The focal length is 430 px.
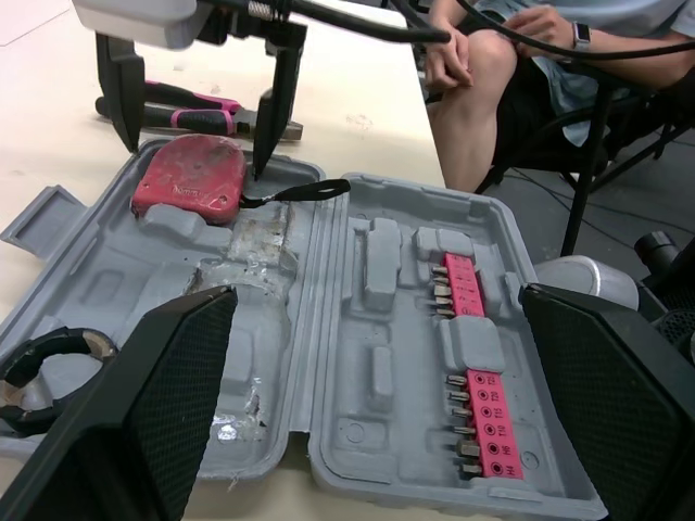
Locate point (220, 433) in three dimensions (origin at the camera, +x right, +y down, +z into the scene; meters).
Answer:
(-0.047, 0.065, 0.162)

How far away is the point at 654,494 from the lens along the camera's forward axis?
0.198 feet

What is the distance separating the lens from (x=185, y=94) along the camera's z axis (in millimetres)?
345

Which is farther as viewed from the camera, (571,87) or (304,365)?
(571,87)

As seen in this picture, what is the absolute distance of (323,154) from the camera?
1.113 feet

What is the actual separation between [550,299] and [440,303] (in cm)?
13.6

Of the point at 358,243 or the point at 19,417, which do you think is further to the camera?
the point at 358,243

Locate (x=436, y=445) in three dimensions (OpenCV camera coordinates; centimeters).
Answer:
(3.7, 7.4, 17.3)

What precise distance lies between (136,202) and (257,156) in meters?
0.073

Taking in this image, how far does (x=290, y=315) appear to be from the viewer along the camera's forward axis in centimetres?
20.8

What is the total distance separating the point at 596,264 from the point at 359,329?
8.72 inches

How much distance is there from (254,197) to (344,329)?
113 millimetres

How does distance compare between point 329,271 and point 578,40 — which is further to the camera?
point 578,40

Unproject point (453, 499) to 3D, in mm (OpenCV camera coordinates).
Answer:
(38, 83, 149)

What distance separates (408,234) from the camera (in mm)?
263

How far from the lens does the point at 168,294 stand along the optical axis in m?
0.203

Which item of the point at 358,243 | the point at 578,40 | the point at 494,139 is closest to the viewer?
the point at 358,243

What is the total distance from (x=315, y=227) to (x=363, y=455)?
0.423ft

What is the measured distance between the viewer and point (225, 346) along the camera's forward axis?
3.75 inches

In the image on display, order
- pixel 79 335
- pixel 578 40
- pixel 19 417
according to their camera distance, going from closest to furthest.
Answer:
pixel 19 417
pixel 79 335
pixel 578 40

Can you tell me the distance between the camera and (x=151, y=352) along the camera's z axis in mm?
65

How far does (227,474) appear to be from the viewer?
146mm

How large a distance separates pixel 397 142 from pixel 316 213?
0.498 ft
